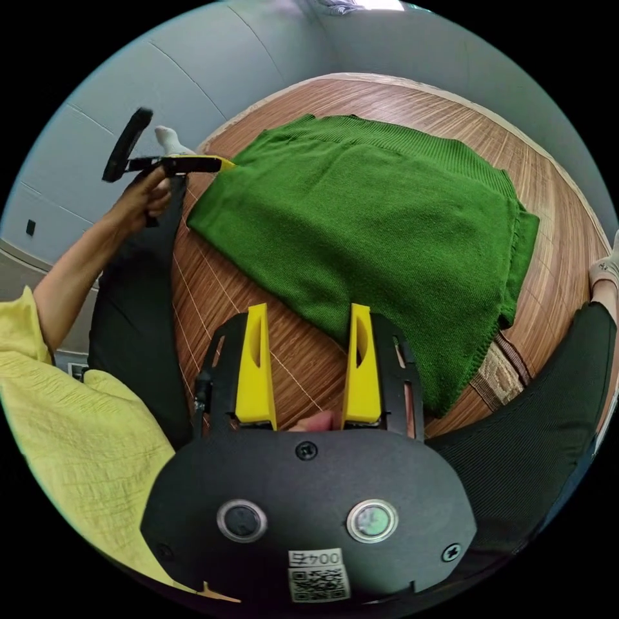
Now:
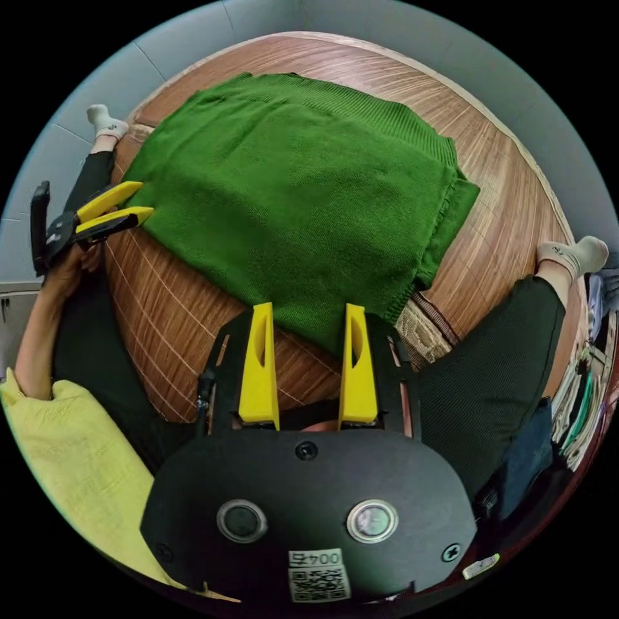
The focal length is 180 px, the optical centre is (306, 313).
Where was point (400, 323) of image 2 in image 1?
[483, 365]
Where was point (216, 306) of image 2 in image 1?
[293, 336]
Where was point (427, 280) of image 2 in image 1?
[510, 317]
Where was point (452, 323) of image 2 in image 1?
[528, 363]
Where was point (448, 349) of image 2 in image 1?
[521, 390]
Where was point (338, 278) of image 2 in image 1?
[428, 315]
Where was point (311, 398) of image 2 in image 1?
hidden
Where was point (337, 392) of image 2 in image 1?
hidden
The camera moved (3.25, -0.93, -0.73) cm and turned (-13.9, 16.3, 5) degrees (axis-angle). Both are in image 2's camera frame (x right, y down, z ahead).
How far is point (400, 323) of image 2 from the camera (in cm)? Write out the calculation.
Same point in image 1: (483, 365)
Lens distortion: too large to triangulate
Depth by eye ≈ 17.9 cm
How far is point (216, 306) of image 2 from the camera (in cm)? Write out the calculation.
Same point in image 1: (293, 336)
Lens distortion: too large to triangulate
Depth by eye ≈ 18.7 cm
